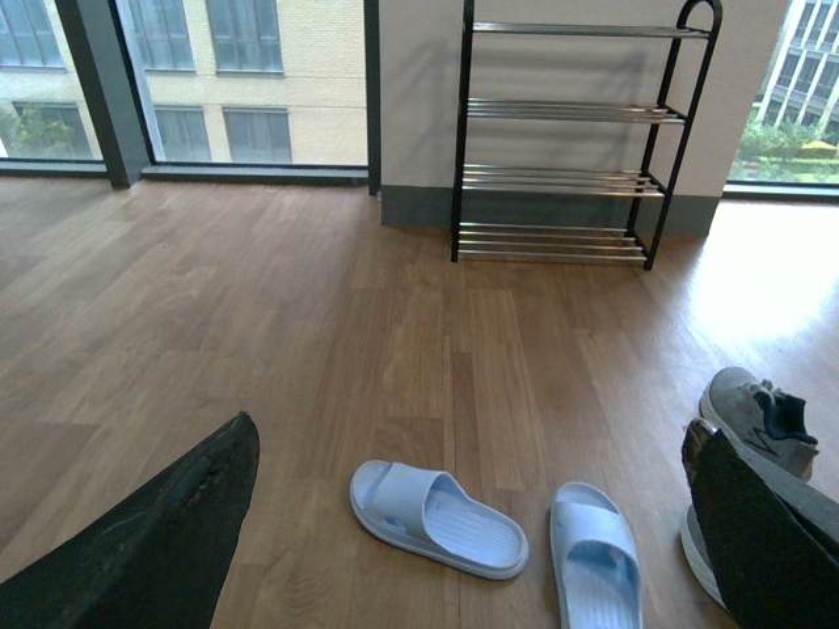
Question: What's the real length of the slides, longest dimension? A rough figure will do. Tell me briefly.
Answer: Somewhere around 235 mm.

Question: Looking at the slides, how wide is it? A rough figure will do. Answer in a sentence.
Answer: It measures about 100 mm.

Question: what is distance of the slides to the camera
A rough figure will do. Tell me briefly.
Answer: Looks like 641 mm.

